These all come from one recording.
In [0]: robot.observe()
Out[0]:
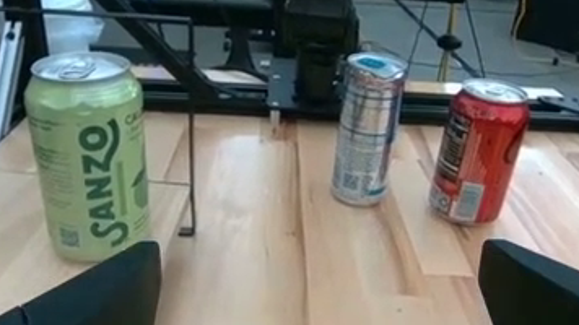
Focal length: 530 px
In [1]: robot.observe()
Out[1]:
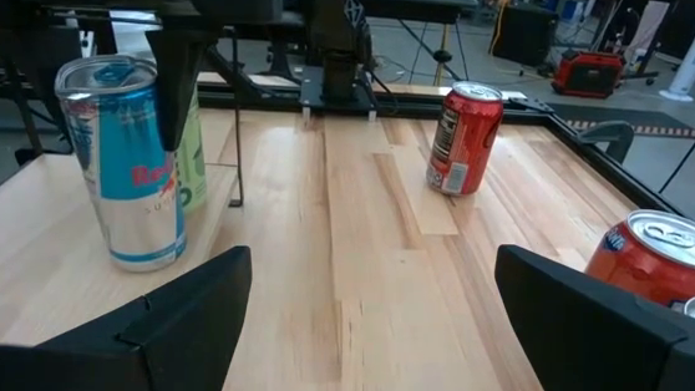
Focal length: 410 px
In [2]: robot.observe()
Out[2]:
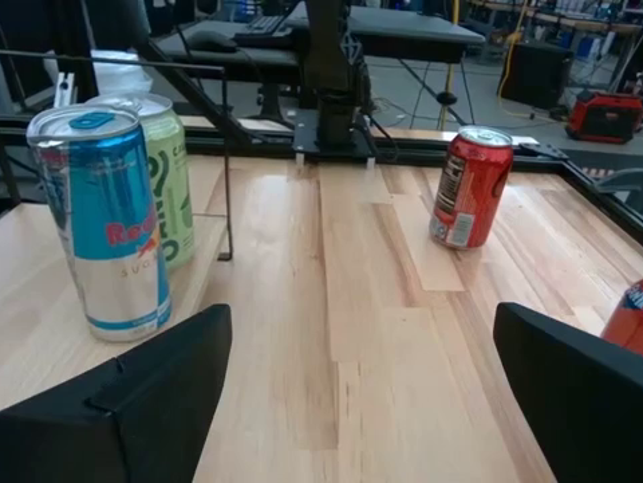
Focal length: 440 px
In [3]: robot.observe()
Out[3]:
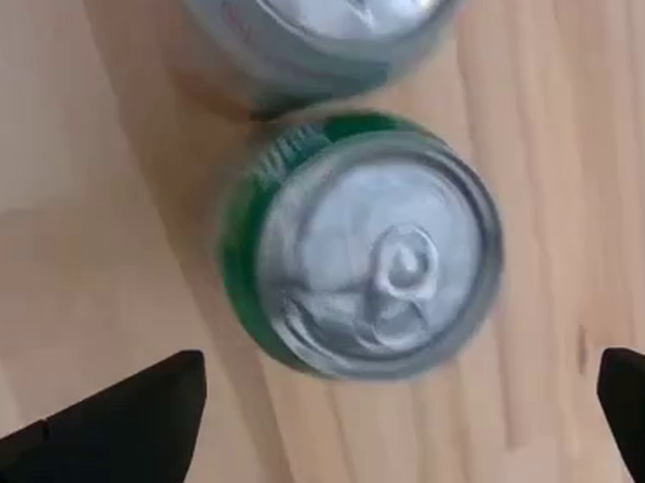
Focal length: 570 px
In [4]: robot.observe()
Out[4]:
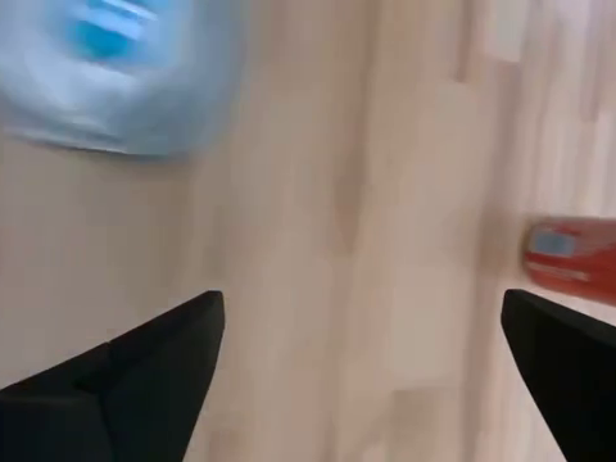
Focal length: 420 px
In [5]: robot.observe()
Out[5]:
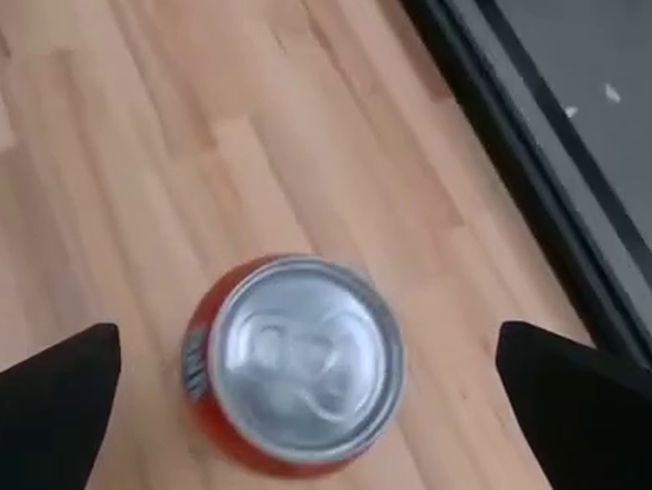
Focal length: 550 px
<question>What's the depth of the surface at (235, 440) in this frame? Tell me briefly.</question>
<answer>The camera is 0.139 metres from the surface at (235, 440).</answer>
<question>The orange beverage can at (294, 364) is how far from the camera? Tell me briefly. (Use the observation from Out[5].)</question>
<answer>The orange beverage can at (294, 364) sits about 0.142 metres away.</answer>
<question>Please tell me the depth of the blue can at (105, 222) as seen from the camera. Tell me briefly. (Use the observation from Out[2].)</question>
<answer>Maybe 0.225 metres.</answer>
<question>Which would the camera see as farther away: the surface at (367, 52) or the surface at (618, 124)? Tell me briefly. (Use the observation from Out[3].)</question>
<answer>The surface at (618, 124) is the more distant one.</answer>
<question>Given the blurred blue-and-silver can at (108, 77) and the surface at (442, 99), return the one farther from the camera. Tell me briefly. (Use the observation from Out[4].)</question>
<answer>The surface at (442, 99) is deeper.</answer>
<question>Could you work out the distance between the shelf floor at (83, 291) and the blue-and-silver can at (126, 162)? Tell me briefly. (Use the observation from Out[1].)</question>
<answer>0.101 metres or so.</answer>
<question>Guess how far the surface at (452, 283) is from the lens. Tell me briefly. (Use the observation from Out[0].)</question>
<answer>About 0.410 metres.</answer>
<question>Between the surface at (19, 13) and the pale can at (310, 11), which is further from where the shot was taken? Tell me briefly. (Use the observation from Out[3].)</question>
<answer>I think the surface at (19, 13).</answer>
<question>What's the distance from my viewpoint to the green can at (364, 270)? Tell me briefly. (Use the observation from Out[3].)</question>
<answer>Depth: 0.110 metres.</answer>
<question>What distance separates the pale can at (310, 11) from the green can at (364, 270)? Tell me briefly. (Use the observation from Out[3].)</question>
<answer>0.048 metres or so.</answer>
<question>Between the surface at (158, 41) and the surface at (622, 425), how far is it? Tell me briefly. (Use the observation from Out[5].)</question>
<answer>It's about 0.293 metres.</answer>
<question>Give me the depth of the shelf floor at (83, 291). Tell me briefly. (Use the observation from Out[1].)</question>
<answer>0.258 metres.</answer>
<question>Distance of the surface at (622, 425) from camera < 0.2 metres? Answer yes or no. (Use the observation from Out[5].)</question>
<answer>yes</answer>
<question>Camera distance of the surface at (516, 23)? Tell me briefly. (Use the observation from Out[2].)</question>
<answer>The surface at (516, 23) sits about 4.563 metres away.</answer>
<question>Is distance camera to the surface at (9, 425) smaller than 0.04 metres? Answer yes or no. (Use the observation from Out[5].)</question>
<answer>no</answer>
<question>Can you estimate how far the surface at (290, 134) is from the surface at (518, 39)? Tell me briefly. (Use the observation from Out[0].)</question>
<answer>Best guess: 4.507 metres.</answer>
